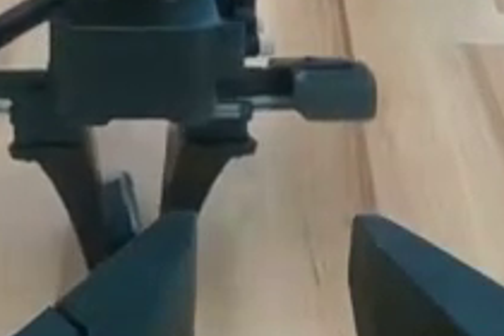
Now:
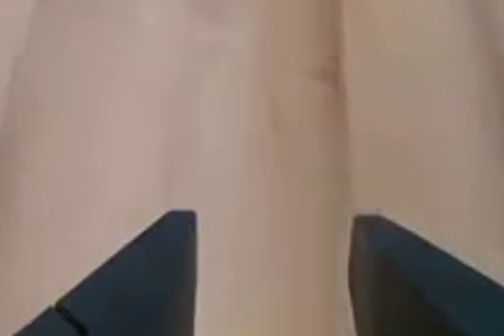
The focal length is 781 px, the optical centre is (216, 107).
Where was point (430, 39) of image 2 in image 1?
[458, 168]
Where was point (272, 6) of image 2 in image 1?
[300, 156]
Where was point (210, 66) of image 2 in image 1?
[247, 223]
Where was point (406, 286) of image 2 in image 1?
on the gripper
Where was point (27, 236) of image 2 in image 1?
out of view
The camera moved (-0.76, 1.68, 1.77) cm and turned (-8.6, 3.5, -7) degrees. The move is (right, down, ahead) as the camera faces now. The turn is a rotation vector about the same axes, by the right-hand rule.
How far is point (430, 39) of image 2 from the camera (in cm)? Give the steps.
Same point in image 1: (458, 168)
Lens distortion: small
With the camera's turn undone = (458, 168) rotated by (8.6, -3.5, 7) degrees = (404, 76)
Parallax in y = 76 - 39 = 37 px
Pixels from centre = 76 - 107 = -31 px
Depth = (focal length * move down - pixels from centre * move ahead) / parallax = (781 * 1.68 - (-31) * 1.77) / 37 = (1312.08 - (-54.87)) / 37 = 1366.95 / 37 = 36.9 cm
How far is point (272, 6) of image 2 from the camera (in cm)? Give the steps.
Same point in image 1: (300, 156)
Lens distortion: small
With the camera's turn undone = (300, 156) rotated by (8.6, -3.5, 7) degrees = (253, 46)
Parallax in y = 46 - 6 = 40 px
Pixels from centre = 46 - 107 = -61 px
Depth = (focal length * move down - pixels from centre * move ahead) / parallax = (781 * 1.68 - (-61) * 1.77) / 40 = (1312.08 - (-107.97)) / 40 = 1420.05 / 40 = 35.5 cm
